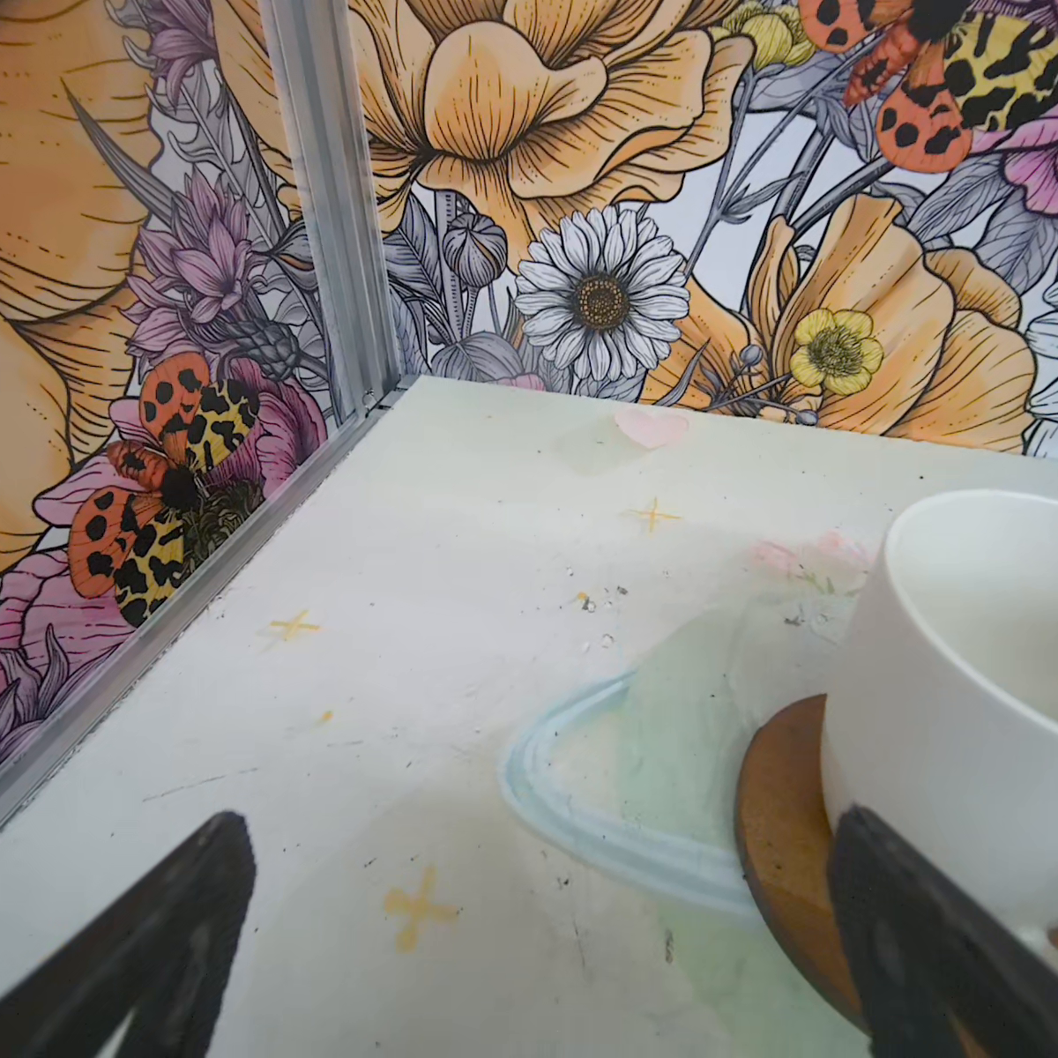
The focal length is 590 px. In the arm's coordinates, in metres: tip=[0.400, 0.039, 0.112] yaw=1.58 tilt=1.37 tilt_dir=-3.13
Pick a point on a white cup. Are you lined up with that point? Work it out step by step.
White cup: pixel (1002, 721)
Where the gripper would land, going straight down: (548, 1039)
Error right in the picture ≈ 0.084 m
Error up in the picture ≈ 0.019 m
Picture right, in the arm's axes = (cos(yaw), sin(yaw)) = (cos(1.58), sin(1.58)) = (-0.009, 1.000)
Picture up, in the arm's axes = (-sin(yaw), cos(yaw)) = (-1.000, -0.009)
Move = error right * picture right + error up * picture up = 0.084 * (-0.009, 1.000) + 0.019 * (-1.000, -0.009) = (-0.020, 0.084) m
New position = tip + move = (0.400, 0.039) + (-0.020, 0.084) = (0.380, 0.123) m
Length of the move = sqrt((-0.020)^2 + 0.084^2) = 0.086 m
Lined up (within 0.02 m)? 0.086 >= 0.02, so no
